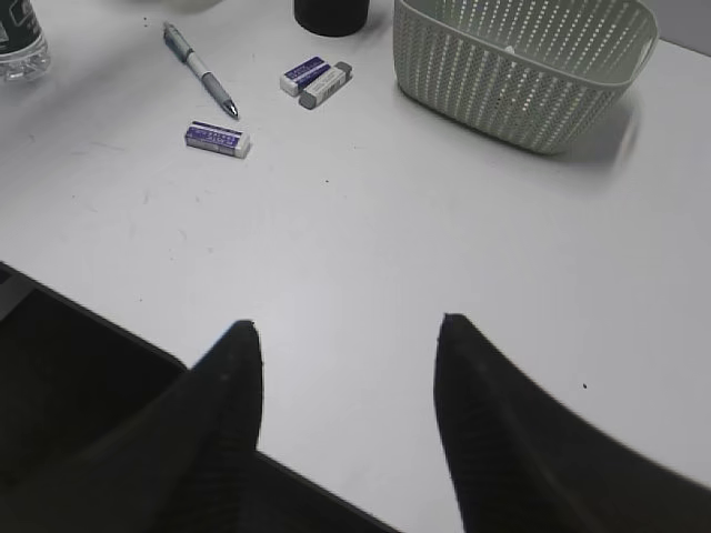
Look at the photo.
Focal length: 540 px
Taking 560 millimetres as the threshold, is the spot at pixel (102, 227) beyond it from the camera?
a. Yes
b. No
Answer:
b.
Taking depth into account, what's the distance between the spot at pixel (443, 209) and the spot at pixel (309, 37)?
a. 237 millimetres
b. 125 millimetres
c. 66 millimetres
d. 35 millimetres
Answer:
a.
Is the spot at pixel (71, 475) nearer to the camera than the spot at pixel (329, 131), or the other way round?
a. the spot at pixel (71, 475)
b. the spot at pixel (329, 131)
Answer:
a.
Distance between the spot at pixel (160, 468) and the spot at pixel (71, 475) please
Answer:
10 millimetres
